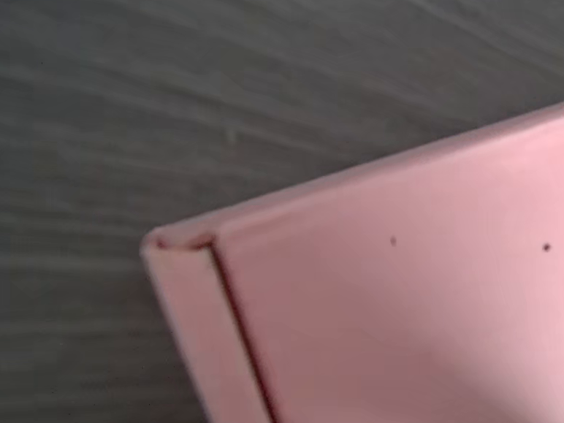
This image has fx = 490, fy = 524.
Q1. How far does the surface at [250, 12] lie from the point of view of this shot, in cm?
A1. 10.8 cm

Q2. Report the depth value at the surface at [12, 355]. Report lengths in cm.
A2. 9.2 cm

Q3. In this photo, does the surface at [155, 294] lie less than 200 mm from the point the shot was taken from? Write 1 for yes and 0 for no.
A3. 1

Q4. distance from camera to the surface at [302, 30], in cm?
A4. 11.2 cm

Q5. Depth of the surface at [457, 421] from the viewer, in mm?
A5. 71 mm

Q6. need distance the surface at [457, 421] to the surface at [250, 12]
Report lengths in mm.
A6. 84 mm

